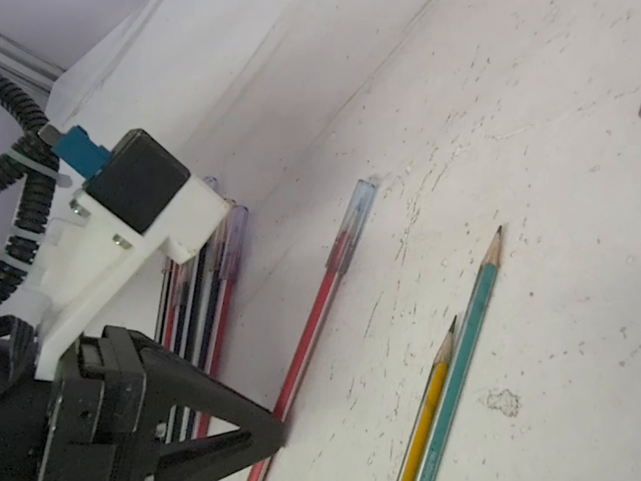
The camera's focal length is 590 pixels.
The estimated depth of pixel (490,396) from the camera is 9 inches.
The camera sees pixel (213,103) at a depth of 19 inches.
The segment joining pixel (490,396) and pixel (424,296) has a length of 2 inches.
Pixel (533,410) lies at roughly 8 inches from the camera.
